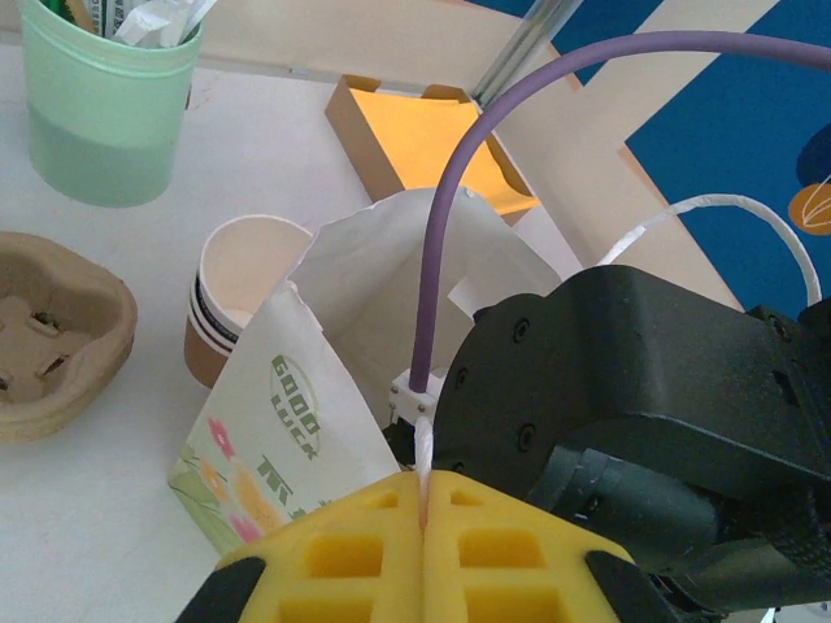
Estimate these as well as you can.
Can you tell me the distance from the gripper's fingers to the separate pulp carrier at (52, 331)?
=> approximately 32.1 cm
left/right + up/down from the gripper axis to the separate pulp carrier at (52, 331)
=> left: 23.1 cm, down: 7.7 cm
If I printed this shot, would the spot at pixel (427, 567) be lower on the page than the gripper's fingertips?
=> yes
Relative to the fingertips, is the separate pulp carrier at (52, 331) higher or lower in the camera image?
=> higher
